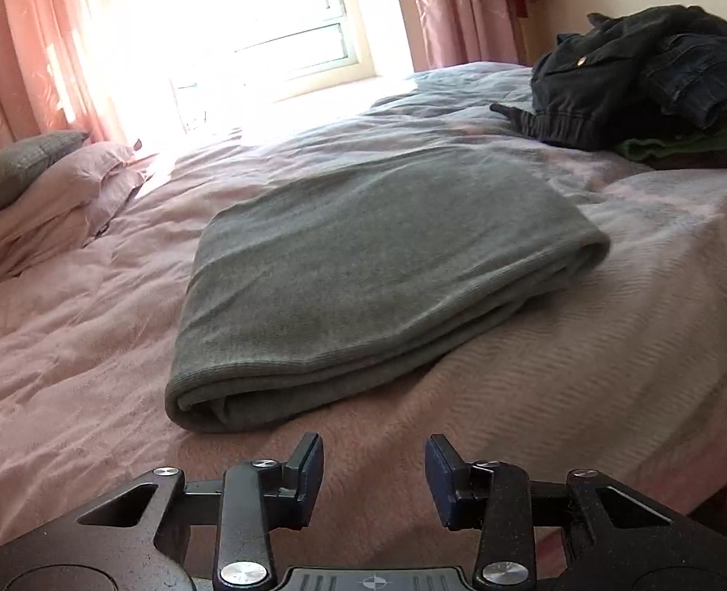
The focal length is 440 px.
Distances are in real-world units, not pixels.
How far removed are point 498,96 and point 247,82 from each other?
6.716ft

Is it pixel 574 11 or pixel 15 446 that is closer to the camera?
pixel 15 446

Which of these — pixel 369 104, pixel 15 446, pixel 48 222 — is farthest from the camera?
pixel 369 104

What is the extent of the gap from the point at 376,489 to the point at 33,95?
2200mm

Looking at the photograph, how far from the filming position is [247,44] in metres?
2.340

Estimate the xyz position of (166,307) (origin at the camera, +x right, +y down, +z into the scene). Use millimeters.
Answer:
(-182, 8, 387)

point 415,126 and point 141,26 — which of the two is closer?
point 415,126

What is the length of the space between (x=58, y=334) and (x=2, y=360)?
86 millimetres

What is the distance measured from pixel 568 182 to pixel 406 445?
0.363 meters

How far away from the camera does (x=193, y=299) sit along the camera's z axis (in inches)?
12.07

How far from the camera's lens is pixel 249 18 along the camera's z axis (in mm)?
2257

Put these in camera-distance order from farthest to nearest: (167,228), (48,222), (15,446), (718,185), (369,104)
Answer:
1. (369,104)
2. (48,222)
3. (167,228)
4. (718,185)
5. (15,446)

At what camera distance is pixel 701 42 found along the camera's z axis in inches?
13.86

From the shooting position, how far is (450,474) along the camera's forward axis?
0.099 metres

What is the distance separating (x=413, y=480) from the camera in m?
0.212

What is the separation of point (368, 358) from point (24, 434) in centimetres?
28.3

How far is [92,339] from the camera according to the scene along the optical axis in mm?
374

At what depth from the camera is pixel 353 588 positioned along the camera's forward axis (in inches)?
2.06

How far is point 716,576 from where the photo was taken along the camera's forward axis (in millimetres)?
41

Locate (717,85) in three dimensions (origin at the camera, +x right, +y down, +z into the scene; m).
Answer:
(0.376, -0.242, 0.331)

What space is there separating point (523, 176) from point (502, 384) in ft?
0.558

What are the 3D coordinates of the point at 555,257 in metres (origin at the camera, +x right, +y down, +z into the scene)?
(0.108, -0.023, 0.236)

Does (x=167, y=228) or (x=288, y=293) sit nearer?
(x=288, y=293)
